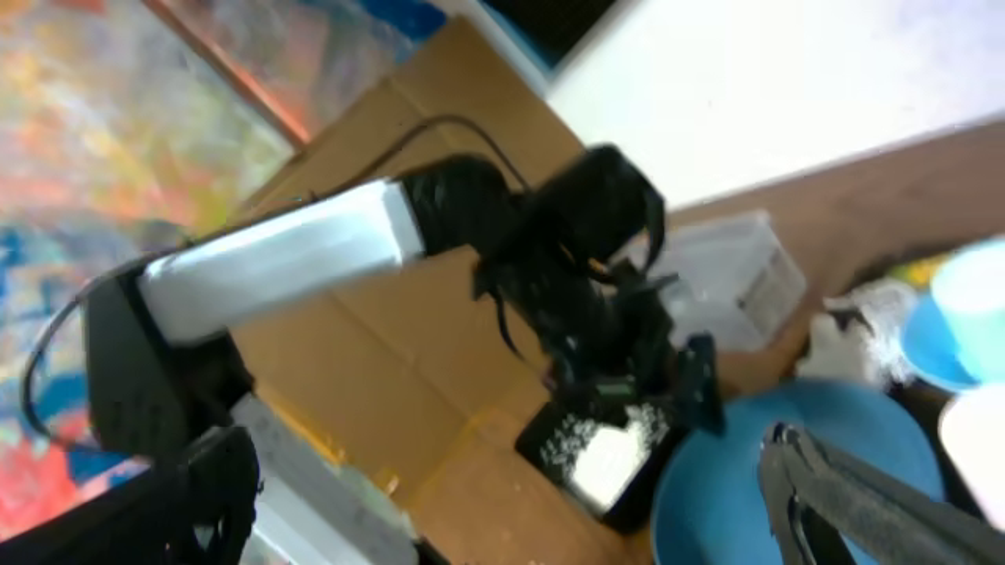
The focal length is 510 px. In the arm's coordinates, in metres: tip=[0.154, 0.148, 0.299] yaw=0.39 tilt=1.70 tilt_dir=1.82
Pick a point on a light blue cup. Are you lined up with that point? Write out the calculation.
Light blue cup: pixel (968, 283)
Spot straight below the gripper: below the picture
Gap right in the picture ~ 0.184 m
Gap up in the picture ~ 0.214 m
Picture right, in the arm's axes = (cos(yaw), sin(yaw)) = (cos(0.39), sin(0.39)) = (0.925, 0.380)
Picture up, in the arm's axes = (-sin(yaw), cos(yaw)) = (-0.380, 0.925)
Move = gap right * picture right + gap up * picture up = 0.184 * (0.925, 0.380) + 0.214 * (-0.380, 0.925) = (0.089, 0.268) m
Target = tip + move = (0.154, 0.148) + (0.089, 0.268) = (0.243, 0.416) m
Length of the move = sqrt(0.089**2 + 0.268**2) = 0.282 m
Lined up (within 0.02 m)? 0.282 >= 0.02, so no
